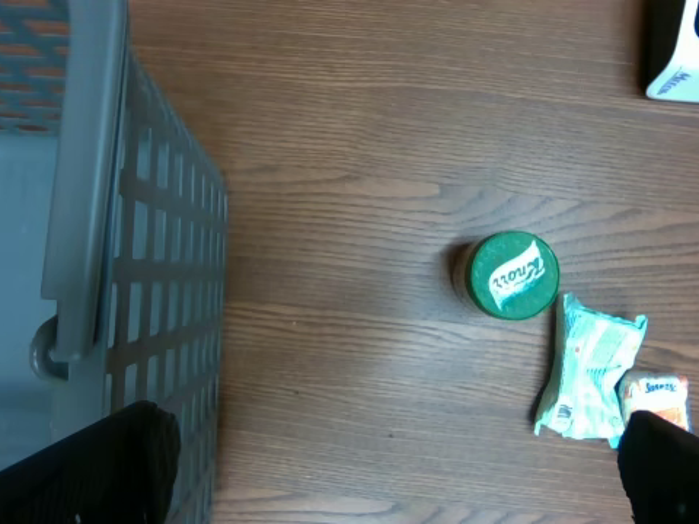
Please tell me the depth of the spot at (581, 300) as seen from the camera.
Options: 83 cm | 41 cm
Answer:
41 cm
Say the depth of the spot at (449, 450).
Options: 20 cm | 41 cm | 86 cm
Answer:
41 cm
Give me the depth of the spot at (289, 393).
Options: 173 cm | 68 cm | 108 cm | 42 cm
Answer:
42 cm
